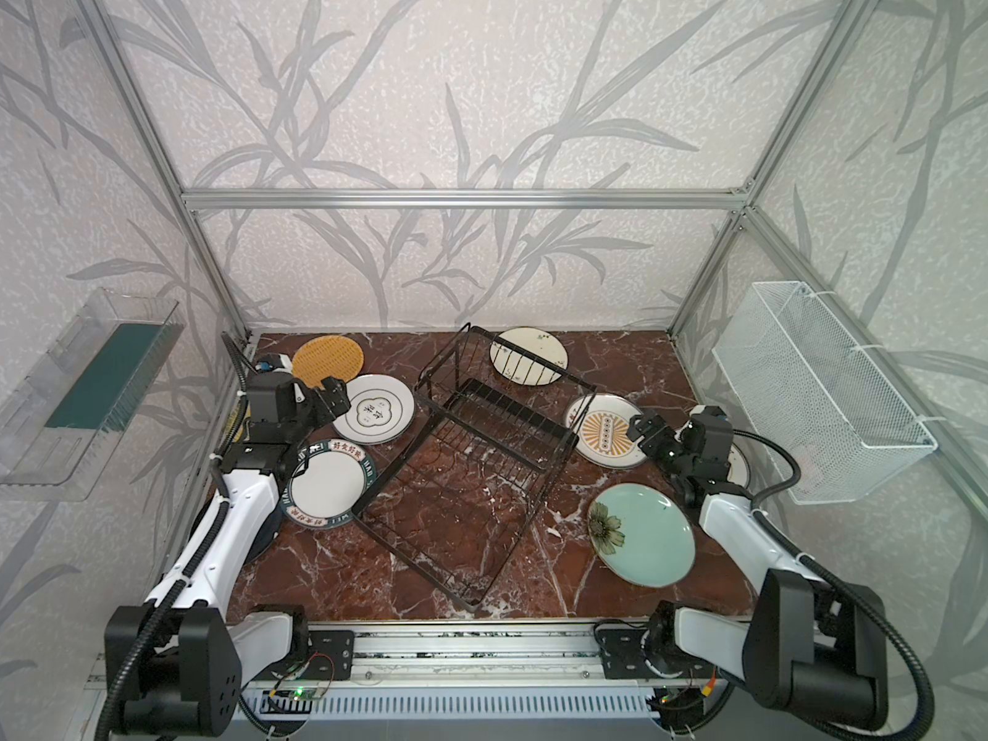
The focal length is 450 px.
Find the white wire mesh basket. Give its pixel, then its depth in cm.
(835, 424), 63.9 cm
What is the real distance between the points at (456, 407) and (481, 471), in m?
0.161
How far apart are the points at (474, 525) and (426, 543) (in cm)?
10.3
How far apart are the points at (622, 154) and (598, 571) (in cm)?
82.4
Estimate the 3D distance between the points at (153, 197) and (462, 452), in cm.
81.8
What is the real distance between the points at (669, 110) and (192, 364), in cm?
113.6
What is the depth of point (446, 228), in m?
1.055
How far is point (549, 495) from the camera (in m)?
0.940
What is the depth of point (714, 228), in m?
1.052
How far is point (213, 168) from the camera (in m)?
0.941
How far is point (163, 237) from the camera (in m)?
0.951
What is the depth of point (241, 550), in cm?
49.9
